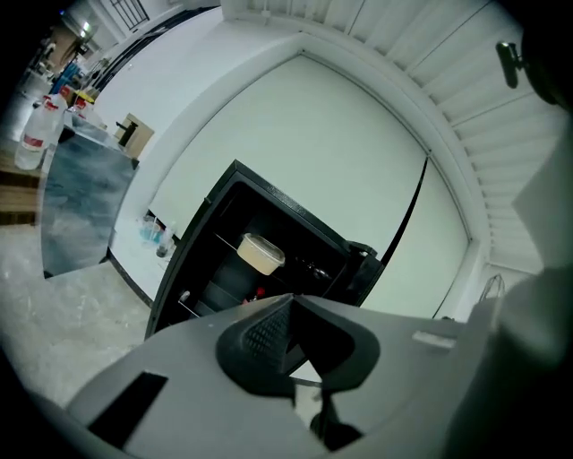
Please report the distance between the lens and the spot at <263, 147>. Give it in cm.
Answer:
Its depth is about 81.8 cm.
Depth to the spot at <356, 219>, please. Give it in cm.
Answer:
I'd estimate 89.4 cm.
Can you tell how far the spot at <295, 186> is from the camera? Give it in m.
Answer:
The spot at <295, 186> sits about 0.853 m away.
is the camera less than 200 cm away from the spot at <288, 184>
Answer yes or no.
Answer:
Yes.
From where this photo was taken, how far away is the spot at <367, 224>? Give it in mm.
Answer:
Roughly 903 mm.
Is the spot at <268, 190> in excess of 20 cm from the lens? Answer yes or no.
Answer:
Yes.
